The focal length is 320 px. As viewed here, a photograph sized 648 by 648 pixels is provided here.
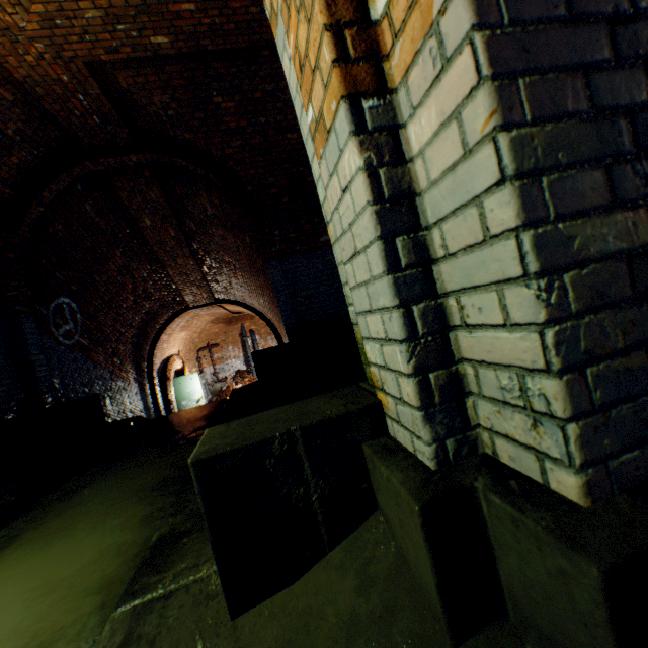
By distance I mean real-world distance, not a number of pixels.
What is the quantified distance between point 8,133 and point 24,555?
5.44 m

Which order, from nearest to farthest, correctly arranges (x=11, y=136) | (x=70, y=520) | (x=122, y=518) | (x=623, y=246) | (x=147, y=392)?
1. (x=623, y=246)
2. (x=122, y=518)
3. (x=70, y=520)
4. (x=11, y=136)
5. (x=147, y=392)

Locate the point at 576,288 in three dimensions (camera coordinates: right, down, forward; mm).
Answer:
(485, -69, 623)

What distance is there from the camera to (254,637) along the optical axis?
38.3 inches

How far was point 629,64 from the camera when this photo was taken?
0.66 m

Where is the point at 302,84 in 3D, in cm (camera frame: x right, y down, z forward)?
(-8, -84, 114)

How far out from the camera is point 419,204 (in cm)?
88

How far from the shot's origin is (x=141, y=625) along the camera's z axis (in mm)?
1179

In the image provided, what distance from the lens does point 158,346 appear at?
10531 millimetres

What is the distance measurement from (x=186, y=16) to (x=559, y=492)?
531cm

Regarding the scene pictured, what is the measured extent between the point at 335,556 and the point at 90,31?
17.8 feet

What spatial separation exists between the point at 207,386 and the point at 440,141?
17.0m

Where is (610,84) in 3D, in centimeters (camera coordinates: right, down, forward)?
(57, -48, 65)

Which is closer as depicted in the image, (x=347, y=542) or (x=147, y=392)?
(x=347, y=542)

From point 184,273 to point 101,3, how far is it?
6.26 metres

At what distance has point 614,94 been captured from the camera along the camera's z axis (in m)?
0.65

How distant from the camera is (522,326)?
0.65 m

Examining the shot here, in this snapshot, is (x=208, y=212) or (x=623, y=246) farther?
(x=208, y=212)

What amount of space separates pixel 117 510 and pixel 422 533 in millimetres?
2678

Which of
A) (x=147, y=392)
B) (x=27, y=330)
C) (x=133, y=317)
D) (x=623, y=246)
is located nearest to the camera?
(x=623, y=246)

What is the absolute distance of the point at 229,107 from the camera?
5.02 metres

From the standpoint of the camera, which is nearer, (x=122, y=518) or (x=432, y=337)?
(x=432, y=337)

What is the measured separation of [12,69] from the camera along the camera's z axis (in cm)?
379
